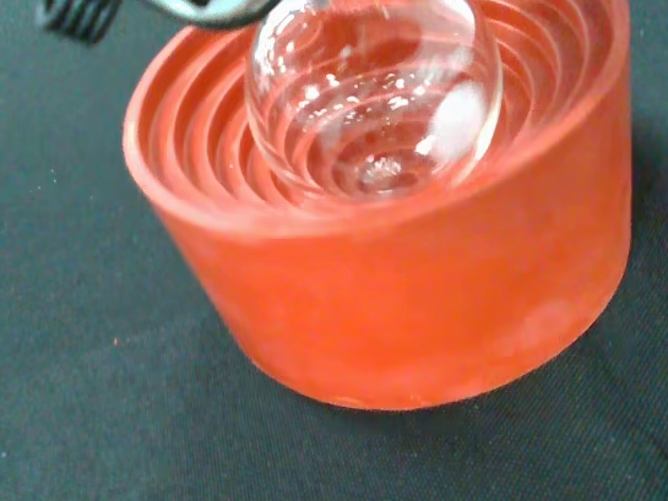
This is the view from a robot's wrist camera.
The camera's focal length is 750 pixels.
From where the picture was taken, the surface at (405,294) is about 12.0 cm away.
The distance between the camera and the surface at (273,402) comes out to 15.3 cm.
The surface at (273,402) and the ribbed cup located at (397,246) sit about 5.6 cm from each other.
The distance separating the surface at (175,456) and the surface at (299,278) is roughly 5.5 cm.
